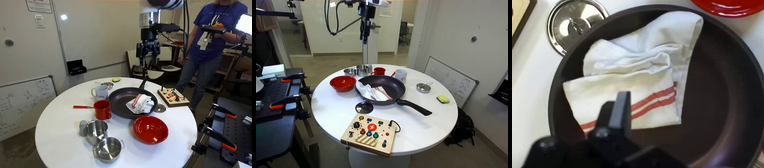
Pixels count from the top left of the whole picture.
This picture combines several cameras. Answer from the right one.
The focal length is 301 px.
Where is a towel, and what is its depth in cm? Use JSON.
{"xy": [639, 60], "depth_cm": 39.8}
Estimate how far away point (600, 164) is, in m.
0.111
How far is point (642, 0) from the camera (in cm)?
44.7
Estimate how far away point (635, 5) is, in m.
0.449
